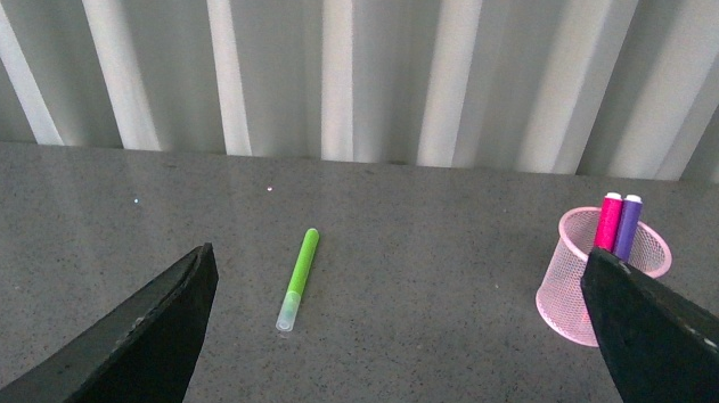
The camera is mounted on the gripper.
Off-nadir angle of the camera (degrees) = 55
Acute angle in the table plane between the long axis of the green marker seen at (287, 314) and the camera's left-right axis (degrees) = 83
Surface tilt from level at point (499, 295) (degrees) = 0
